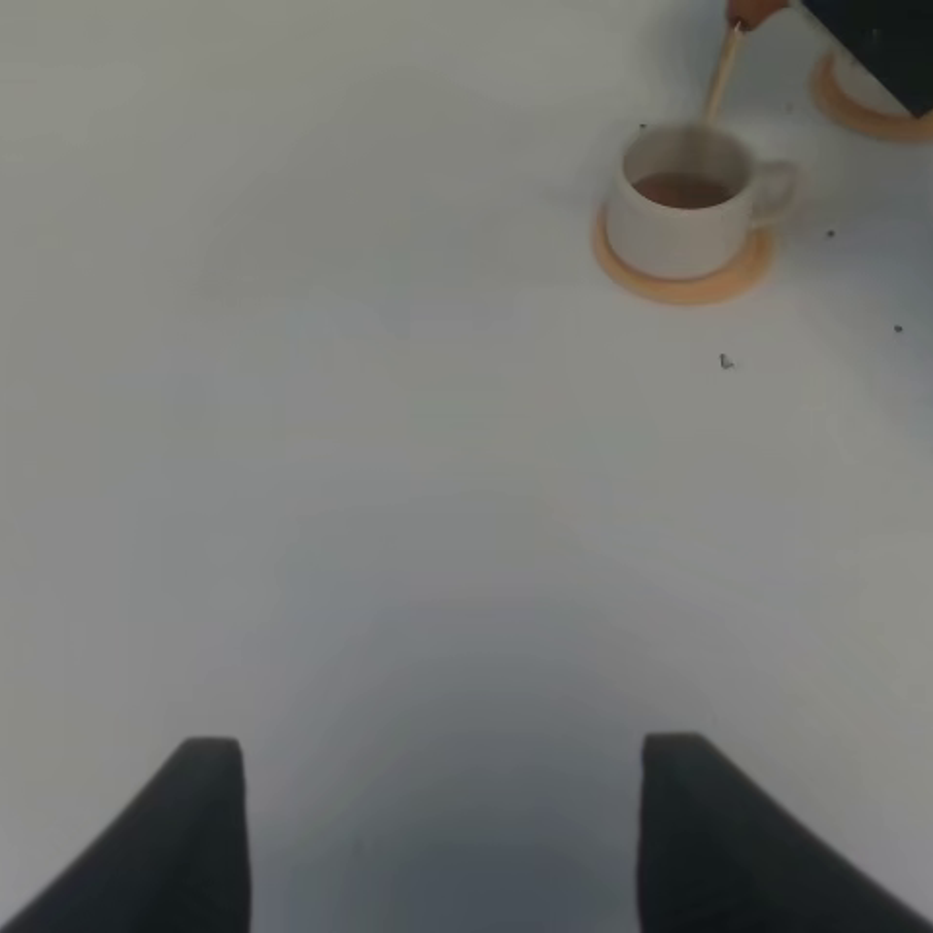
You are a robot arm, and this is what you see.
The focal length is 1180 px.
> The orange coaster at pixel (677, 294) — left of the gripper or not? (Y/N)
N
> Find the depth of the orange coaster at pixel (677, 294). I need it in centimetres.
about 36.7 cm
